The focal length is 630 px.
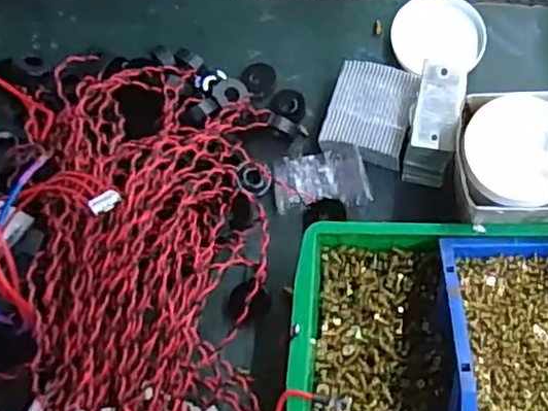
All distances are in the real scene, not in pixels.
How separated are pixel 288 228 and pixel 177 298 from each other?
0.435 ft

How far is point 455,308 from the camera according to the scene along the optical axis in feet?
1.52

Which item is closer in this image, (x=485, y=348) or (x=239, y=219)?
(x=485, y=348)

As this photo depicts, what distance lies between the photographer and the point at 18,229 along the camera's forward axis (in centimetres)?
62.1

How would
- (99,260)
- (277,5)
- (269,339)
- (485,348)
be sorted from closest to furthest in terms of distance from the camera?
(485,348) < (99,260) < (269,339) < (277,5)

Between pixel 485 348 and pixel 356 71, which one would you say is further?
pixel 356 71

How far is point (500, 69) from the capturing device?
61.1cm

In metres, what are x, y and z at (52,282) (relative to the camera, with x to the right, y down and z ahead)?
(-0.163, 0.057, 0.560)

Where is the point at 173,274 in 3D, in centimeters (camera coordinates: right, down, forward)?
(-7.2, 5.2, 53.6)

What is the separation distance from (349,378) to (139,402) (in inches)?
6.22

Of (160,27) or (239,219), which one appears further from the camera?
(160,27)

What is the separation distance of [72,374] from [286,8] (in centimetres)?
40.5

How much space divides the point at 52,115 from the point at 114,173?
0.443ft

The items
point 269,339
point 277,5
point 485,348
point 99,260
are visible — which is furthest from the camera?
point 277,5

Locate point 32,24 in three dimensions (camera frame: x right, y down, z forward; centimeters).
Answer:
(-24.4, -19.4, 73.6)

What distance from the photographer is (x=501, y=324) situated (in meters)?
0.48

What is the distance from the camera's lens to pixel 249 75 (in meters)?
0.67

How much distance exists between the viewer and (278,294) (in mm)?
610

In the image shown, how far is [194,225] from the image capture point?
55.7cm

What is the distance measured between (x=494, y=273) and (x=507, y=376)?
0.284 feet

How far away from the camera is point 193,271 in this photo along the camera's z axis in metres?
0.55

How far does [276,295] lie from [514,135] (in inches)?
10.30

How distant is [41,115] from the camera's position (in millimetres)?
664
